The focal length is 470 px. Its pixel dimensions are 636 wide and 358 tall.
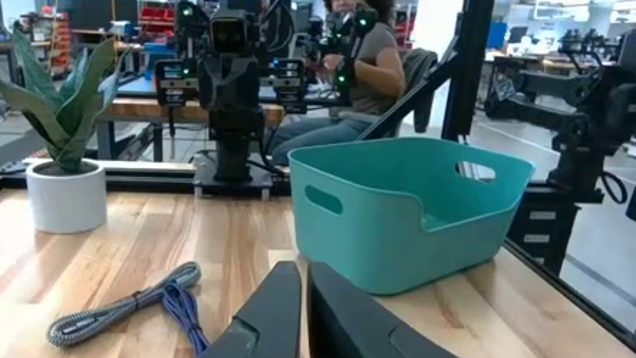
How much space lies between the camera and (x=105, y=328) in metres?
0.39

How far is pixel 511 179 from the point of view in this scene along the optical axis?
1.927 ft

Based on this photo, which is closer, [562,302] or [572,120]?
[562,302]

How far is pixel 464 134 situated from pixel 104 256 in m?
0.58

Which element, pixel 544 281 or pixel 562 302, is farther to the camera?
pixel 544 281

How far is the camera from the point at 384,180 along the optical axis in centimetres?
65.9

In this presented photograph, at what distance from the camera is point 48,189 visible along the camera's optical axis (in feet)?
1.80

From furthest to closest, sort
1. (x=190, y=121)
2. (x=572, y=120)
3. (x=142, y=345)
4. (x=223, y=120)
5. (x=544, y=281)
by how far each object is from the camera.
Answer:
1. (x=190, y=121)
2. (x=572, y=120)
3. (x=223, y=120)
4. (x=544, y=281)
5. (x=142, y=345)

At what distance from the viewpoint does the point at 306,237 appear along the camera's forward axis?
0.53m

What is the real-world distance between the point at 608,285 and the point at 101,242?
101.16 inches

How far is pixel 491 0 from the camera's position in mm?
734

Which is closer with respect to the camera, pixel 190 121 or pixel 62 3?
pixel 190 121

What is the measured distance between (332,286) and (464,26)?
731 millimetres

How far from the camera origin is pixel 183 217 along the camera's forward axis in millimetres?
649

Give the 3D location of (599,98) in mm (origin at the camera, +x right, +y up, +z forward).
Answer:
(448, 128, 797)

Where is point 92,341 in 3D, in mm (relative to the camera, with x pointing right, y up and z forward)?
(-193, -139, 372)

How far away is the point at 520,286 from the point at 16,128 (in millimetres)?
5099

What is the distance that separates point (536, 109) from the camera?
88.1cm

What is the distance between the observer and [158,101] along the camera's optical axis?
169.7cm

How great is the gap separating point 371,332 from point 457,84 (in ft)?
2.44

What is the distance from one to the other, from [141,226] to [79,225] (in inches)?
3.09

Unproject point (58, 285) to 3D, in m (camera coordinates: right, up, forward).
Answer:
(-0.267, -0.109, 0.447)

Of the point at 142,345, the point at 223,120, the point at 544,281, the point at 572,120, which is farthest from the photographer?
the point at 572,120
